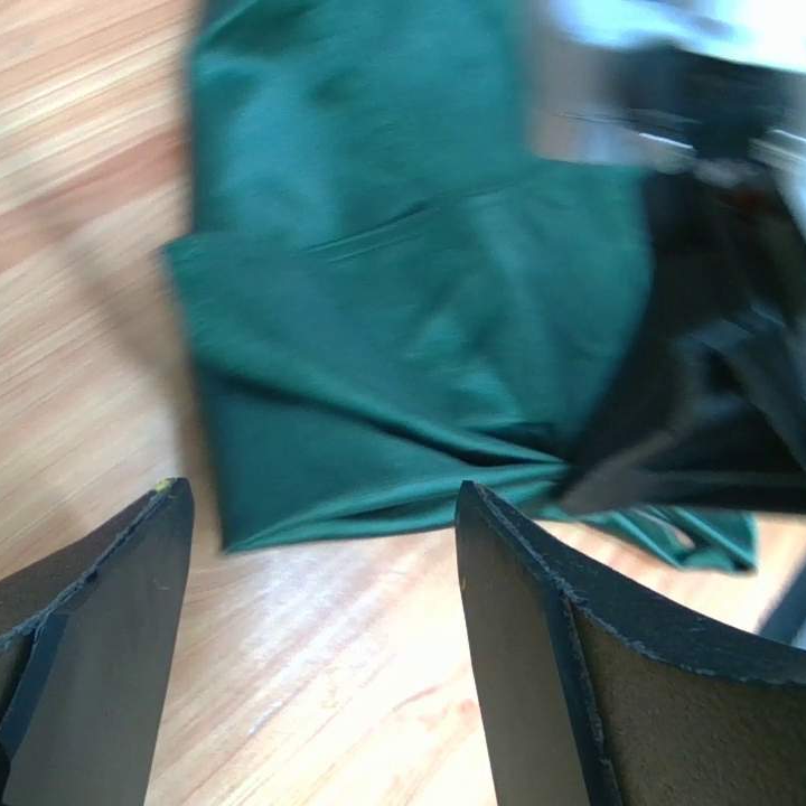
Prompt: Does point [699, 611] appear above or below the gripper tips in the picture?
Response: below

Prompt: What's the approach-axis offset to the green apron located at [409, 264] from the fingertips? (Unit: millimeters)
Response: 112 mm

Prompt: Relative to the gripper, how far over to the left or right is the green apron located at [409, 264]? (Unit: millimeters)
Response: right 27 mm

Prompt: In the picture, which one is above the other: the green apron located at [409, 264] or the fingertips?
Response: the green apron located at [409, 264]

